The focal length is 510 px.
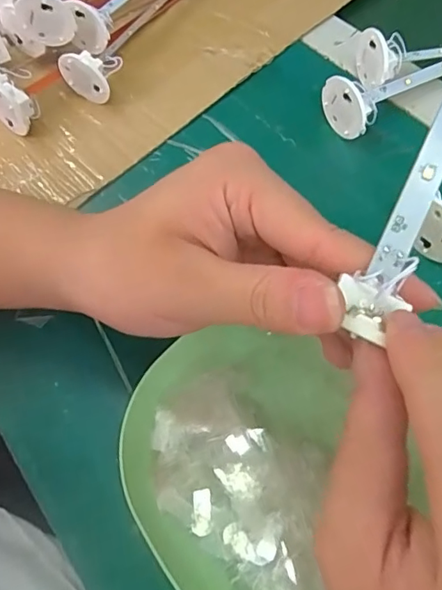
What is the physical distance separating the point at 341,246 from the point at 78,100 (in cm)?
26.0

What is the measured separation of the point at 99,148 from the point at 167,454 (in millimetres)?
196

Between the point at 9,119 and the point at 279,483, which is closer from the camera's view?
the point at 279,483

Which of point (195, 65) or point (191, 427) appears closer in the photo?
point (191, 427)

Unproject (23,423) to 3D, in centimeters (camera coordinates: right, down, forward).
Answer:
(-9.6, 5.9, 26.7)

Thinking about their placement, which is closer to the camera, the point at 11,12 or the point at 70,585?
the point at 11,12

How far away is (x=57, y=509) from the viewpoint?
0.252m

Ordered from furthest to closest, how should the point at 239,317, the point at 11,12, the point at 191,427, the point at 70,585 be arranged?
the point at 70,585 → the point at 11,12 → the point at 191,427 → the point at 239,317

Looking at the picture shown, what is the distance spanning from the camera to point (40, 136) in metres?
0.343

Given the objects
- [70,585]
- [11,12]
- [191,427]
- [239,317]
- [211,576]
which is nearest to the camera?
[239,317]

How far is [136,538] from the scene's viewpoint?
243 mm

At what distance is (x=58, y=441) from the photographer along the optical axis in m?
0.262

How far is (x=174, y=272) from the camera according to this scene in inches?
6.39

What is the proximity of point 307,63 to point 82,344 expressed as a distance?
0.797 feet

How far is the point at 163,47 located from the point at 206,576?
0.331 meters

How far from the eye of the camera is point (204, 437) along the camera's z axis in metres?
0.246

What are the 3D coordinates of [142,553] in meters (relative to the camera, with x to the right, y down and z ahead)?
(-0.033, 0.108, 0.241)

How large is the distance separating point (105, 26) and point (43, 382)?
235 mm

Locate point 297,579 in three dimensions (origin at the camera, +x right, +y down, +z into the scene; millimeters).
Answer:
(31, 110, 223)

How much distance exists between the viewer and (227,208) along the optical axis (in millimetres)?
168

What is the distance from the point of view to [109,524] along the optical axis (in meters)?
0.248

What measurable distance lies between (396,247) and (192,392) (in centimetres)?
12.9

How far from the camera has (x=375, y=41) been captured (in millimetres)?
301
